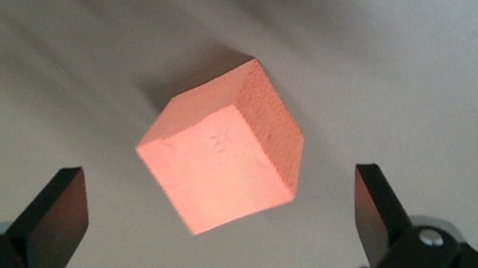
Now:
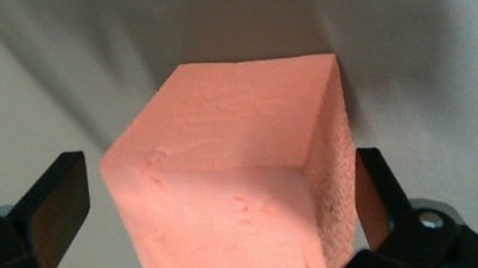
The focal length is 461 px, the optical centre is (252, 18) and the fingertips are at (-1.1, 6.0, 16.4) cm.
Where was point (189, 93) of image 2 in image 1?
[179, 107]
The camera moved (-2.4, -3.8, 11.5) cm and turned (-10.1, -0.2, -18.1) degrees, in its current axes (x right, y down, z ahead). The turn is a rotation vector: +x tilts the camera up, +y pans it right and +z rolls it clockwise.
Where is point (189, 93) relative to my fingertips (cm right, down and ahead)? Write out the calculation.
Same point in image 1: (179, 107)
Lens distortion: small
Without the rotation = (179, 107) rotated by (10.1, 0.2, 18.1) degrees = (171, 0)
Shift in y = 0 - 93 = -93 px
Pixels from centre = 0 - 18 = -18 px
Depth = (focal length * move down - pixels from centre * move ahead) / shift = (461 * (-3.8) - (-18) * 11.5) / (-93) = (-1751.8 - (-207)) / (-93) = -1544.8 / (-93) = 16.6 cm
Right of the camera = (x - centre x) * depth / focal length = (189 - 252) * 16.6 / 461 = -2.3 cm
Down from the camera = (y - centre y) * depth / focal length = (93 - 18) * 16.6 / 461 = 2.7 cm
From the fingertips = (right, down, depth) - fingertips = (-2.3, 2.7, 16.6) - (-1.1, 6.0, 16.4) = (-1.2, -3.3, 0.2) cm
Would the fingertips close on that exact spot? no
